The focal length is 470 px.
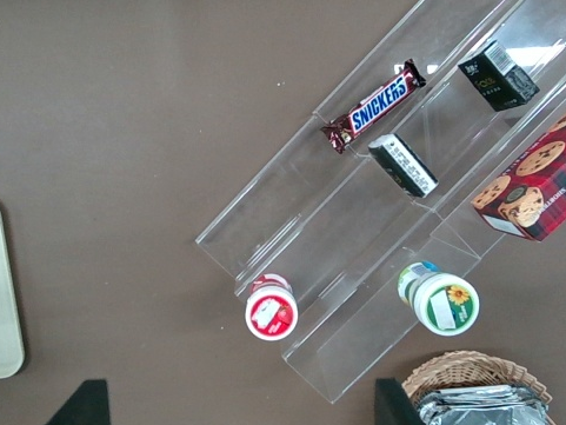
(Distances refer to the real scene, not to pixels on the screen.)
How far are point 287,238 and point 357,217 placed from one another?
96 mm

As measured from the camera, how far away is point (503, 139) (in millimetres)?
494

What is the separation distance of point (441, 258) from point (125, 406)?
0.464 meters

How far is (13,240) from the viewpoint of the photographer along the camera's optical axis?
2.005 feet

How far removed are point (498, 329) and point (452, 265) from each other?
0.205m

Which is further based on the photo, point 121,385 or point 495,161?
point 121,385

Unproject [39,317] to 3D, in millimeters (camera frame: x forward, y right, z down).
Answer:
(622, -328, 141)

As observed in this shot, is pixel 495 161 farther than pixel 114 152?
No

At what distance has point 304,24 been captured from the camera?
0.598 metres

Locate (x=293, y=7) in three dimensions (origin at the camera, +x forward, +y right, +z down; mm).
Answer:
(597, 13, -258)

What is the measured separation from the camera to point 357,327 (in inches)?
22.75

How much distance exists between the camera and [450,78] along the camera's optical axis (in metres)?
0.589

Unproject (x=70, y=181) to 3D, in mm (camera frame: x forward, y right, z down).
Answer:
(607, -278, -40)

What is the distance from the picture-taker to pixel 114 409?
637mm

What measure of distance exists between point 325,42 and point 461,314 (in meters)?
0.385

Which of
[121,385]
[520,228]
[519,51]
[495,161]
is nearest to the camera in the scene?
[520,228]

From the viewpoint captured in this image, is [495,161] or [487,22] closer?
[495,161]

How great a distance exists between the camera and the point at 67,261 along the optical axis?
617 mm

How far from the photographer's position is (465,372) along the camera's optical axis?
0.626 m

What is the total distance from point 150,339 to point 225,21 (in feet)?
1.407

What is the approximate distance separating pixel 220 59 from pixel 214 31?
0.035 metres

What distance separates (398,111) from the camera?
59.5cm

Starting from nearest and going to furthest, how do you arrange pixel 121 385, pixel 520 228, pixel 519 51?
pixel 520 228, pixel 519 51, pixel 121 385
